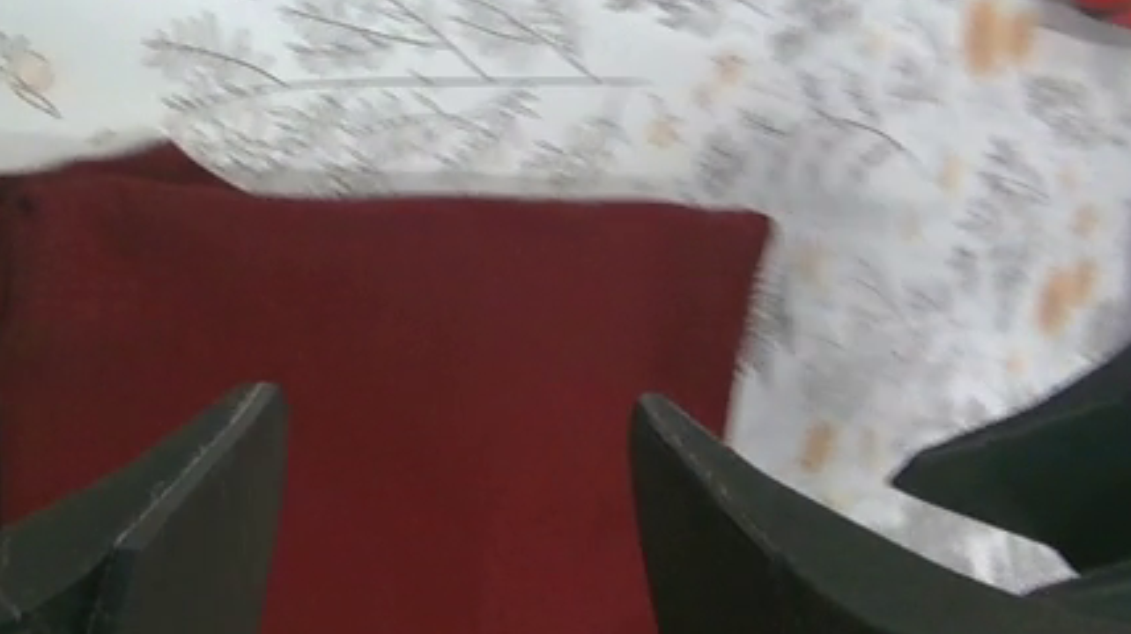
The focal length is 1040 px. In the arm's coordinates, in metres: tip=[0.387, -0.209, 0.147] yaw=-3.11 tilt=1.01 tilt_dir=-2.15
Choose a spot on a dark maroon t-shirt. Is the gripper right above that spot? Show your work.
Dark maroon t-shirt: pixel (429, 331)
Spot straight below the gripper: (134, 328)
Offset right in the image ≈ 0.082 m
Offset up in the image ≈ -0.009 m
Image right, in the arm's axes = (cos(yaw), sin(yaw)) = (cos(-3.11), sin(-3.11)) = (-1.000, -0.032)
Image up, in the arm's axes = (-sin(yaw), cos(yaw)) = (0.032, -1.000)
Move = offset right × image right + offset up × image up = 0.082 × (-1.000, -0.032) + (-0.009) × (0.032, -1.000) = (-0.082, 0.006) m
Goal = tip + move = (0.387, -0.209) + (-0.082, 0.006) = (0.305, -0.203) m
Length of the move = √((-0.082)² + 0.006²) = 0.082 m
Lined up (within 0.02 m)? 0.082 ≥ 0.02, so no
